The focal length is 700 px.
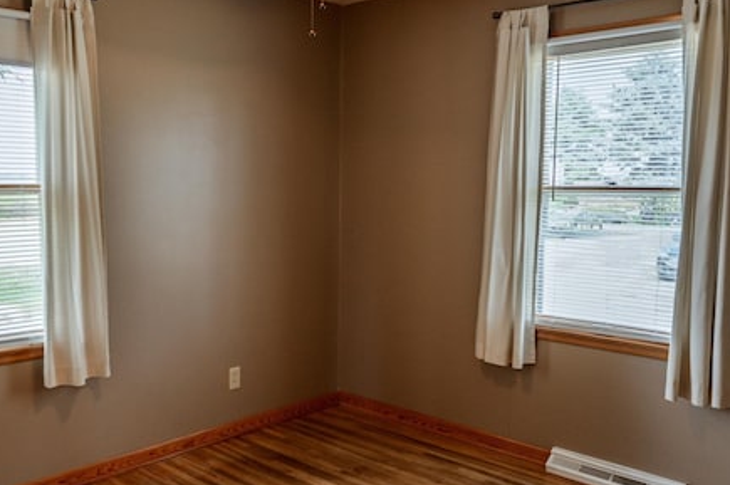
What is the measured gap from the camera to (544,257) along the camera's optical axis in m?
3.82

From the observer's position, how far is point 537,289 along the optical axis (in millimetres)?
3853

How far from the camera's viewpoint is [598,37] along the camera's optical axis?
3556 millimetres

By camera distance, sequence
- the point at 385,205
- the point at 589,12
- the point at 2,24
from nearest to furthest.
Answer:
the point at 2,24, the point at 589,12, the point at 385,205

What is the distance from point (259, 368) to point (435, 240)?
1332 mm

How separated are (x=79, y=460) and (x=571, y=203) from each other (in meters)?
2.82

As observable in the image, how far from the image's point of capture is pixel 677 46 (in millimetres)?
3361

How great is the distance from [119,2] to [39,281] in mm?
1434

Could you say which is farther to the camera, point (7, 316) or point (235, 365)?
point (235, 365)

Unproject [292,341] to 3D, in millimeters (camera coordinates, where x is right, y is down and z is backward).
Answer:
(-468, 639, -4504)

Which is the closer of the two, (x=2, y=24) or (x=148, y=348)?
(x=2, y=24)

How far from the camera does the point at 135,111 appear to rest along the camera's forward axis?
11.6ft

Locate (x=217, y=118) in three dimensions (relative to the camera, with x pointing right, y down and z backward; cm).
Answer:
(-84, -70, -395)

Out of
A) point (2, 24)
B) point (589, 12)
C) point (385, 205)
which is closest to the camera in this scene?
point (2, 24)

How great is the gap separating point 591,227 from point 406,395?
158 cm

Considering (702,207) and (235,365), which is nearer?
(702,207)

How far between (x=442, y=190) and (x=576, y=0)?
1.22 meters

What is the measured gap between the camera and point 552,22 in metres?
3.71

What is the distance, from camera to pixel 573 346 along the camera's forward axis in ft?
12.3

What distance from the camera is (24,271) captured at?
3.15 metres

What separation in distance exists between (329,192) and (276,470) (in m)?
1.85

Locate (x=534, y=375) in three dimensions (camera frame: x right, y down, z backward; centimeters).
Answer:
(92, 72, -390)

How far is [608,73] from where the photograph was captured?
356cm
